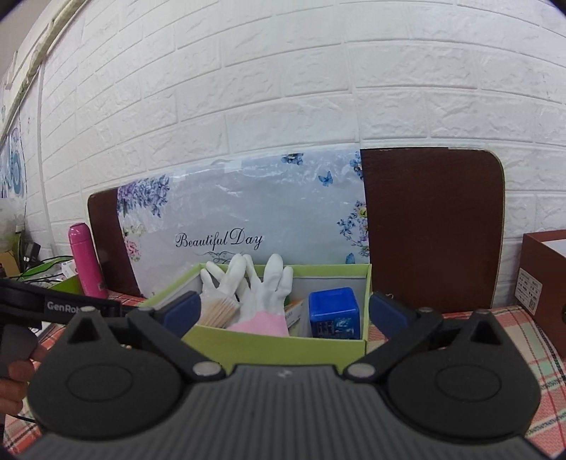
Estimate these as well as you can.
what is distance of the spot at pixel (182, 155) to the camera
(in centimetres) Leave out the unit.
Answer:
43.1
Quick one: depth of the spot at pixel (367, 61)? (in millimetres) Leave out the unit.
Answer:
304
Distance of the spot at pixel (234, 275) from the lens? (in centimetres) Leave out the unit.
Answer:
35.4
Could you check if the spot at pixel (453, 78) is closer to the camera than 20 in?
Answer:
yep
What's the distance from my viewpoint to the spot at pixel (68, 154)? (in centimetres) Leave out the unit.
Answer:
55.1
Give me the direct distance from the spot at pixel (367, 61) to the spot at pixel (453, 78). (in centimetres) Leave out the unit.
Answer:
12.9
